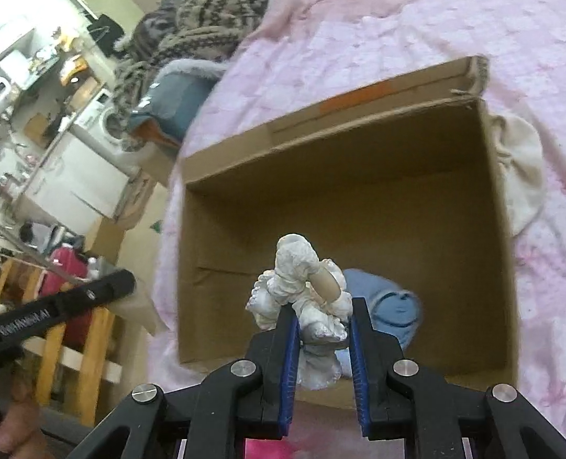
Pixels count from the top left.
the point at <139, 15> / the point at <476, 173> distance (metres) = 3.929
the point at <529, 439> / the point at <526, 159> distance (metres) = 0.286
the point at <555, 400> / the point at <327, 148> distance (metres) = 0.261
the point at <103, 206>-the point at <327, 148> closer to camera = point at <327, 148>
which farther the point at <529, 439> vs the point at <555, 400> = point at <555, 400>
